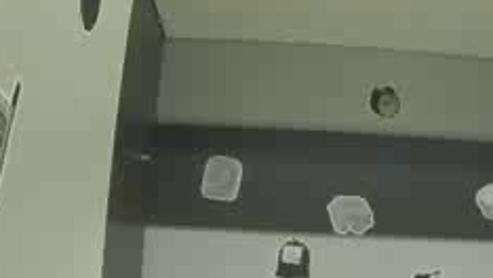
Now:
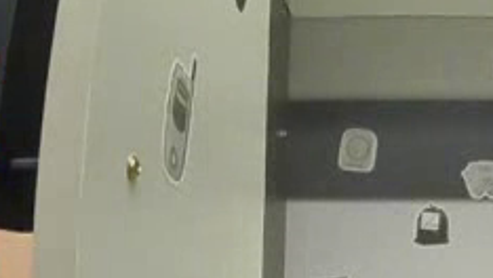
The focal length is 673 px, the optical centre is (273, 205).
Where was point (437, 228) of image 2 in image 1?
[298, 262]
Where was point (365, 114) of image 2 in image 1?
[231, 141]
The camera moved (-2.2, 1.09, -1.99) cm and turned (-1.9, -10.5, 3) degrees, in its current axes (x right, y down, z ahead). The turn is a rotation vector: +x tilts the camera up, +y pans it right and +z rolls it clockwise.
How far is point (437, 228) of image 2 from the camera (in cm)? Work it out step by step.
In image 1: (298, 262)
Lens distortion: too large to triangulate
Depth by eye ≈ 73.9 cm
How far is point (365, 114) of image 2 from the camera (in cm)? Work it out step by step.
In image 1: (231, 141)
Lens distortion: too large to triangulate
Depth by eye ≈ 76.2 cm
